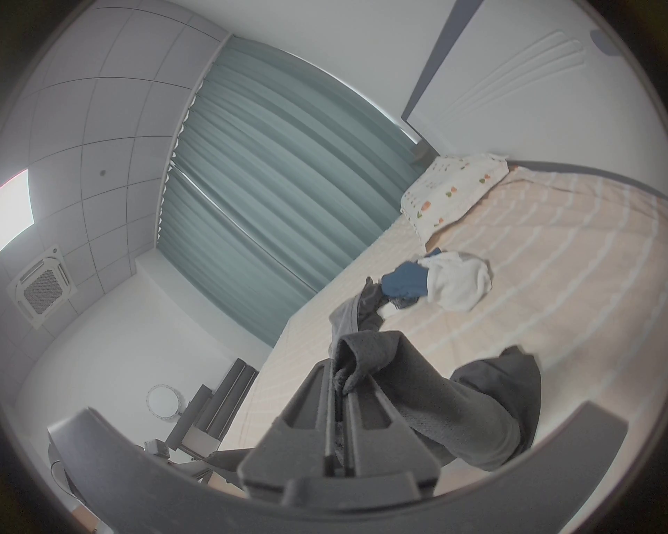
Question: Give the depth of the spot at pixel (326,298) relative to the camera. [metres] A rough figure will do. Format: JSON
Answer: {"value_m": 1.3}

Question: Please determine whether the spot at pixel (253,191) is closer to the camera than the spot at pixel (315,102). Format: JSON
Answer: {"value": false}

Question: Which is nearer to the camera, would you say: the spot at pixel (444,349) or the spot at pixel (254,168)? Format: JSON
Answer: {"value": "spot at pixel (444,349)"}

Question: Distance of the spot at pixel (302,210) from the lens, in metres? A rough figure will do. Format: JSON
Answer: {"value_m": 1.6}

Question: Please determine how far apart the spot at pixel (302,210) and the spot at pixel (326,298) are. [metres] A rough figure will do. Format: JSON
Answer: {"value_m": 0.9}

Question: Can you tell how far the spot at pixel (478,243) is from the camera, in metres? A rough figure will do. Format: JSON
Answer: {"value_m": 0.4}

